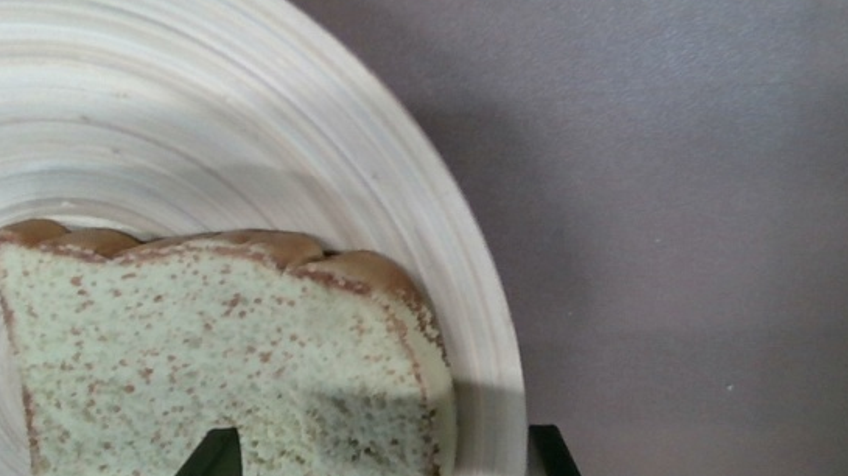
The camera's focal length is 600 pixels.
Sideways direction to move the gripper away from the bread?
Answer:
right
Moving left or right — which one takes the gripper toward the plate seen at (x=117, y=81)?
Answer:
left
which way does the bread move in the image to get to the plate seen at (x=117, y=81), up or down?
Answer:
up
